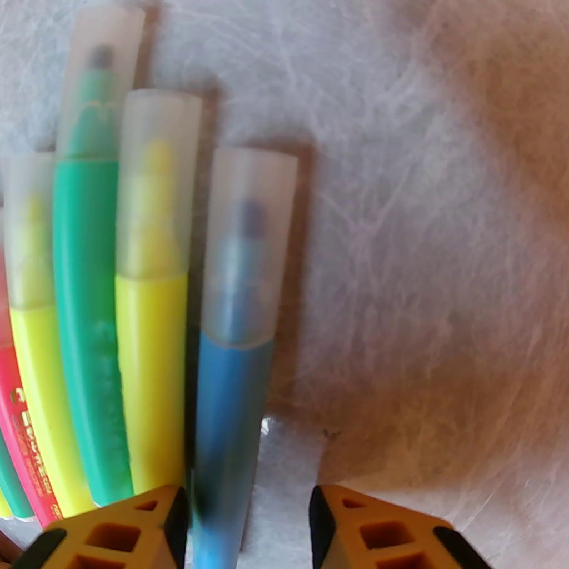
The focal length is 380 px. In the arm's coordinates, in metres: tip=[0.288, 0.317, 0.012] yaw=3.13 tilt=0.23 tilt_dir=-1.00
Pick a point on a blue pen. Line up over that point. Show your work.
Blue pen: pixel (254, 182)
Spot straight below the gripper: (246, 491)
Error right in the image: about 0.002 m
Error up in the image: about 0.075 m
Image right, in the arm's axes = (cos(yaw), sin(yaw)) = (cos(3.13), sin(3.13)) = (-1.000, 0.012)
Image up, in the arm's axes = (-sin(yaw), cos(yaw)) = (-0.012, -1.000)
Move = error right * image right + error up * image up = 0.002 * (-1.000, 0.012) + 0.075 * (-0.012, -1.000) = (-0.003, -0.075) m
Target = tip + move = (0.288, 0.317) + (-0.003, -0.075) = (0.285, 0.242) m
Distance to move = sqrt((-0.003)^2 + (-0.075)^2) = 0.075 m
Lined up before moving (within 0.02 m)? 0.075 >= 0.02, so no
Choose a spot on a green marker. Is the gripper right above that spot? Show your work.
Green marker: pixel (108, 30)
Spot straight below the gripper: (246, 491)
Error right in the image: about -0.030 m
Error up in the image: about 0.114 m
Image right, in the arm's axes = (cos(yaw), sin(yaw)) = (cos(3.13), sin(3.13)) = (-1.000, 0.012)
Image up, in the arm's axes = (-sin(yaw), cos(yaw)) = (-0.012, -1.000)
Move = error right * image right + error up * image up = -0.030 * (-1.000, 0.012) + 0.114 * (-0.012, -1.000) = (0.029, -0.114) m
Target = tip + move = (0.288, 0.317) + (0.029, -0.114) = (0.317, 0.203) m
Distance to move = sqrt(0.029^2 + (-0.114)^2) = 0.118 m
Lined up (within 0.02 m)? 0.118 >= 0.02, so no
